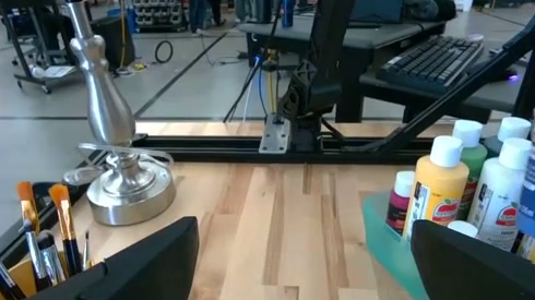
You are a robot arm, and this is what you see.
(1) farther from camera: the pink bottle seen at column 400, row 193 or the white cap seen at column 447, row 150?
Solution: The pink bottle
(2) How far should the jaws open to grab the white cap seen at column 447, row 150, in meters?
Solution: ~0.027 meters
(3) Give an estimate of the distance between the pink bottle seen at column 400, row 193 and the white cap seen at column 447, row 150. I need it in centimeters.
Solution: ~8.9 centimeters
